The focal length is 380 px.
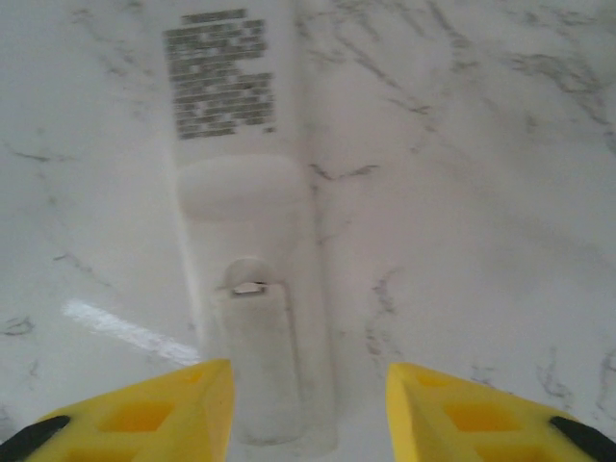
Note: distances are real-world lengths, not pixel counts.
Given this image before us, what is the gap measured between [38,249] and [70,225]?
0.056 ft

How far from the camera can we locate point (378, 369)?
0.519 feet

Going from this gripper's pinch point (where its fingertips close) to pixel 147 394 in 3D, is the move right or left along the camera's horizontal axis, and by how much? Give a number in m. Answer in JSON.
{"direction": "left", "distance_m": 0.031}

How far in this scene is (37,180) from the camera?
145 millimetres

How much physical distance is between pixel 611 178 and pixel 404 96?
86 mm

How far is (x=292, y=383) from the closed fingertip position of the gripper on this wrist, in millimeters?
55

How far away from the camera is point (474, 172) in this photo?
0.144 m

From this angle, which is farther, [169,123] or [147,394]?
[169,123]

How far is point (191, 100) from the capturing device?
12.2 cm

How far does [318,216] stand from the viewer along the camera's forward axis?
0.482ft

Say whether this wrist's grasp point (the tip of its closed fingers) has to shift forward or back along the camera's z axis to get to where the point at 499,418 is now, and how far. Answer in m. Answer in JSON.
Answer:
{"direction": "back", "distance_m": 0.026}

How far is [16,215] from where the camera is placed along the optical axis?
14.7 cm

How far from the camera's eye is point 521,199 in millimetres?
145

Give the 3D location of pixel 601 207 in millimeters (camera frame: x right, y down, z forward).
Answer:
(114, -10, 146)

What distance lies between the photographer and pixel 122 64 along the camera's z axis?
137 mm

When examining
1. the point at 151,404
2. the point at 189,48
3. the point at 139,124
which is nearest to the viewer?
the point at 151,404

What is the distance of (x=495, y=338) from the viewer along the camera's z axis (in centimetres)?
15.5

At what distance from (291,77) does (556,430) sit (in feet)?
0.363

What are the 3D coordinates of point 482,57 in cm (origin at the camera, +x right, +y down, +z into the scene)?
(6.3, -6.4, 13.6)

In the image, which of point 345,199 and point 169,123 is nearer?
point 169,123

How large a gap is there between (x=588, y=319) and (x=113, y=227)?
19.5 cm

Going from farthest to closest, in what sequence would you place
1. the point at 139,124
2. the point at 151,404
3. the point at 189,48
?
1. the point at 139,124
2. the point at 189,48
3. the point at 151,404

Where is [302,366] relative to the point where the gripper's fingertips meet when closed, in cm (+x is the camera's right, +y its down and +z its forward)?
(-0.3, 1.6, 5.4)

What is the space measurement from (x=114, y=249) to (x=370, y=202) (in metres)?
0.103

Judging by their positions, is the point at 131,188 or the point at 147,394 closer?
the point at 147,394

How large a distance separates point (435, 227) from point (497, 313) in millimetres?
45

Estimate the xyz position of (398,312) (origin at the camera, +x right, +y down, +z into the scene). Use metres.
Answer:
(0.037, 0.032, 0.154)
